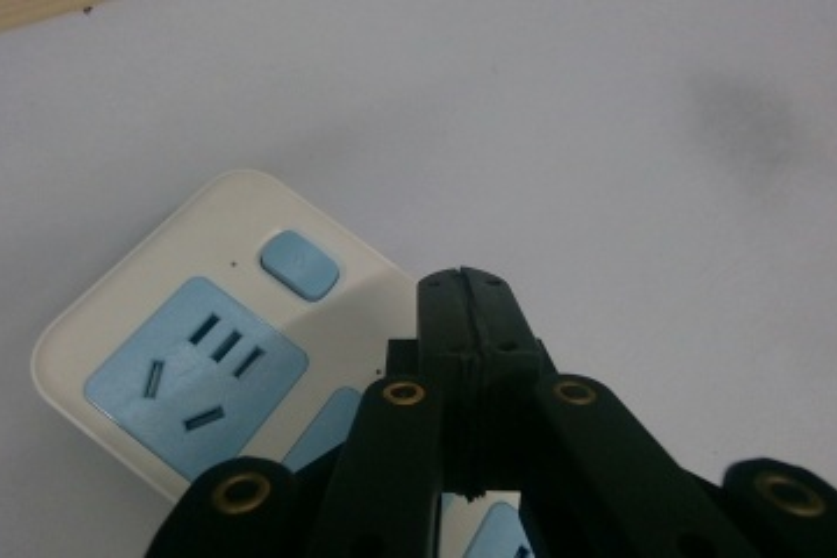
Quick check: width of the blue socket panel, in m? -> 0.034m
